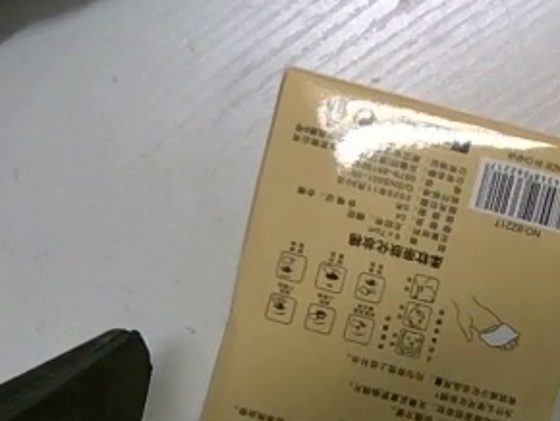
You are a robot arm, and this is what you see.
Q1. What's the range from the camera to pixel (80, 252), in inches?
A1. 7.1 inches.

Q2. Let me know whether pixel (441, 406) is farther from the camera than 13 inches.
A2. Nope.

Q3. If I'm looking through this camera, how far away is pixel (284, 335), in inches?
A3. 6.4 inches.

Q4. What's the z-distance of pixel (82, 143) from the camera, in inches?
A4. 7.1 inches.

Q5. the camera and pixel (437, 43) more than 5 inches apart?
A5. Yep.

